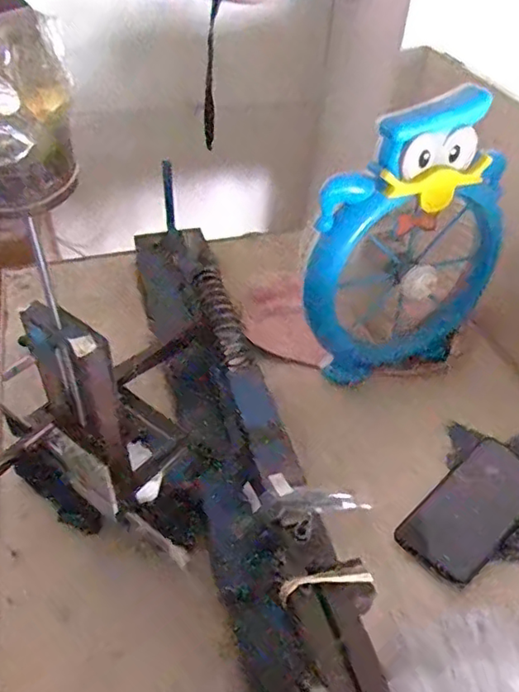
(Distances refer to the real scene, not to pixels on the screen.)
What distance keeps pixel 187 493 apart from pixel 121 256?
0.46 m

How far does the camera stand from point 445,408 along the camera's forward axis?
0.68 m

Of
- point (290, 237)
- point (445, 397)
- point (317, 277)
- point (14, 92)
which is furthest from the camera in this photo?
point (290, 237)

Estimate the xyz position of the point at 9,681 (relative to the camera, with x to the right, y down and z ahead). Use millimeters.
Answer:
(-210, 283, 472)

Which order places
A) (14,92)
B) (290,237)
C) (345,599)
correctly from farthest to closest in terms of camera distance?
(290,237), (345,599), (14,92)

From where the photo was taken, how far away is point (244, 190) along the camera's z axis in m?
1.29

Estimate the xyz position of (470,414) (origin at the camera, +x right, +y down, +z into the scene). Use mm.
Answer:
(239, 79, 676)

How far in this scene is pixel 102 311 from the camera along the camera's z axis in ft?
2.78

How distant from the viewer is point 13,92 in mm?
238

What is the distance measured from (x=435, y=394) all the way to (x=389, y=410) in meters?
0.07

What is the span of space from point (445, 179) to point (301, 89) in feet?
2.33

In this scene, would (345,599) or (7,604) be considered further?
(7,604)

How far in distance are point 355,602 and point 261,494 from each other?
0.310ft

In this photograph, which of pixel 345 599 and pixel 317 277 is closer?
pixel 345 599

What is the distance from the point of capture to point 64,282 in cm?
80.9

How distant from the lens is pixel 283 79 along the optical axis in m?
1.14

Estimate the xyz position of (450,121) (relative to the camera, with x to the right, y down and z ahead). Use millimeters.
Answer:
(175, -206, 556)

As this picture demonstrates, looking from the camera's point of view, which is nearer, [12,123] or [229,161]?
[12,123]

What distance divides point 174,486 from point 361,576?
211mm

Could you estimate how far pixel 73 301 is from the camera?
2.695ft

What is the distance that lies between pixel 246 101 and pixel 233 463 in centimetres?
81.1

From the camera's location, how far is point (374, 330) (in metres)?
0.70

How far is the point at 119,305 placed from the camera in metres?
0.86
